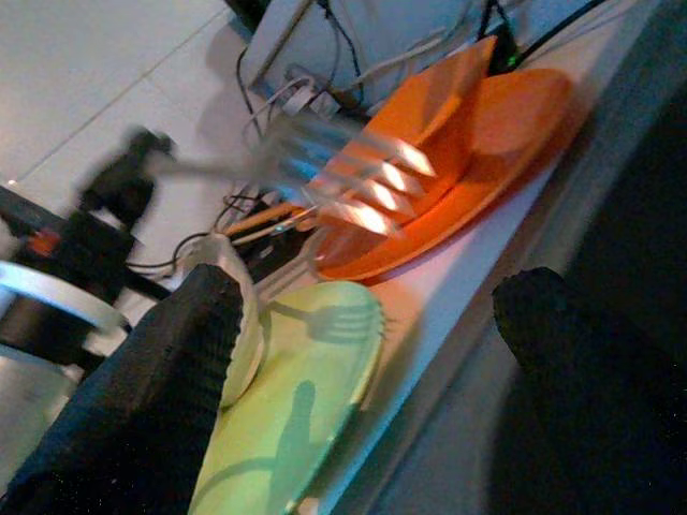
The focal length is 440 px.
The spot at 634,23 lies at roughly 11.4 in from the camera.
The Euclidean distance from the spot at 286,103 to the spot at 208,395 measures 24.2 in.
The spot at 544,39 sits 14.4 in from the camera.
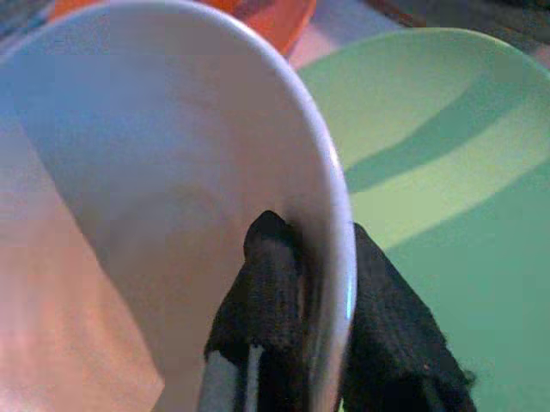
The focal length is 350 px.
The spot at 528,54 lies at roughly 6.5 in from the camera.
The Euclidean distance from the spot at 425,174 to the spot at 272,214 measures 3.8 in.
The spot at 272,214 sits 3.5 in from the camera.
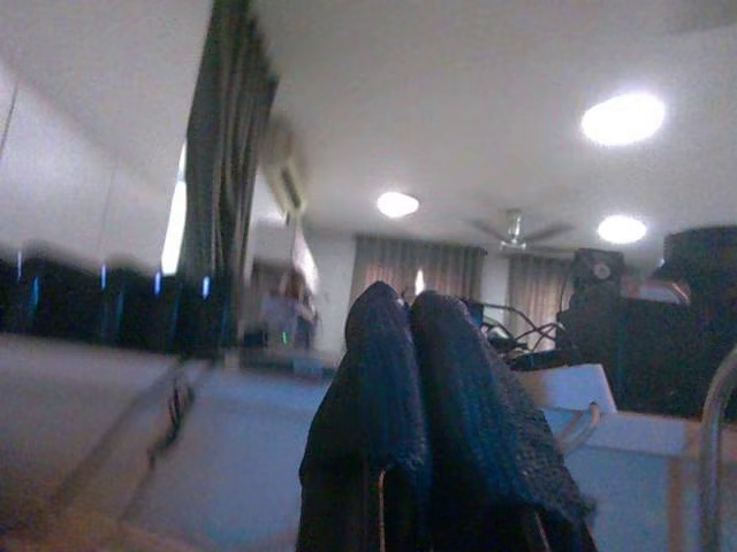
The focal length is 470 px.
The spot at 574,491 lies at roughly 2.4 in from the camera.
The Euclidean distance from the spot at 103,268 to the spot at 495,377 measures 24.7 in.
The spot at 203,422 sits 19.4 in from the camera.
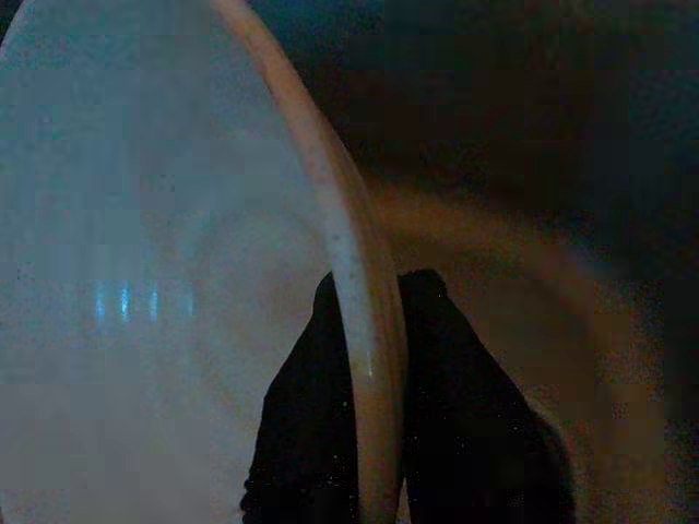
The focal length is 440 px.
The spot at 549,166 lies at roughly 10.3 in from the camera.
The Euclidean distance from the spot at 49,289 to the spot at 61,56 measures 3.1 in.
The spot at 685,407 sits 9.3 in from the camera.
